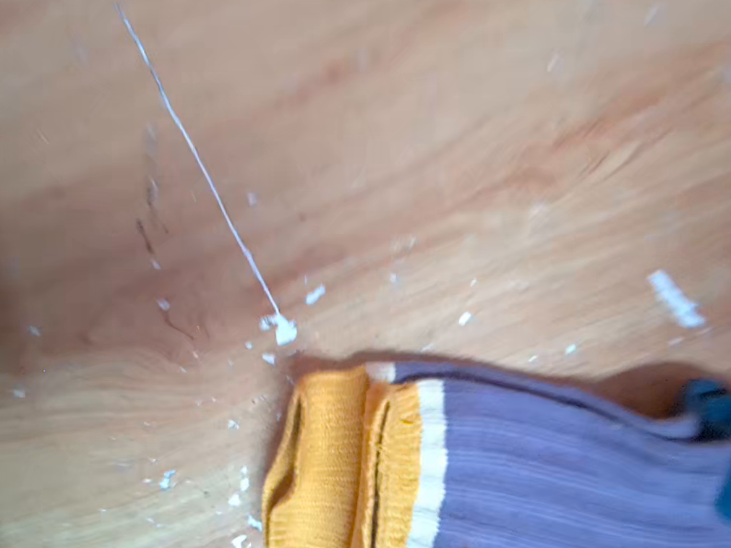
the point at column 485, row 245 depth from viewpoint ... 238mm
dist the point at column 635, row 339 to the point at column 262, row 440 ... 172mm
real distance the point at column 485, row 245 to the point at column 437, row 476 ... 99mm
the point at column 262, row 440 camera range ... 214mm
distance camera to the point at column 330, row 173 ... 236mm
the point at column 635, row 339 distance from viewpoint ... 238mm
